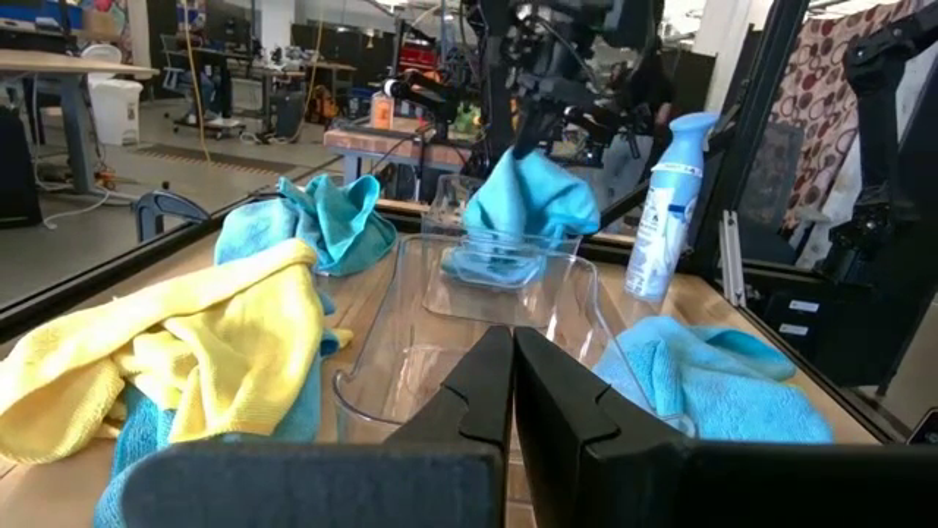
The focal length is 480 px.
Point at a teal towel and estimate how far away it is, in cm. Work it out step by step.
Position in the image: (324, 214)
Opposite edges: (224, 221), (394, 227)
Size in the image = sqrt((394 - 224)**2 + (227 - 221)**2) = 170 px
True size ~ 21.5 cm
Depth = focal length * true size / size in the image = 480 * 21.5 / 170 = 60.7 cm
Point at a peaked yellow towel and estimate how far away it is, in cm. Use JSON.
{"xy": [210, 338], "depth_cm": 31.3}
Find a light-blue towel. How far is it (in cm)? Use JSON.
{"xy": [532, 203], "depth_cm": 58.3}
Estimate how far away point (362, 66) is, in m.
4.531
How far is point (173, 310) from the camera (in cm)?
33.5
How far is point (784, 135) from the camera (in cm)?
271.8
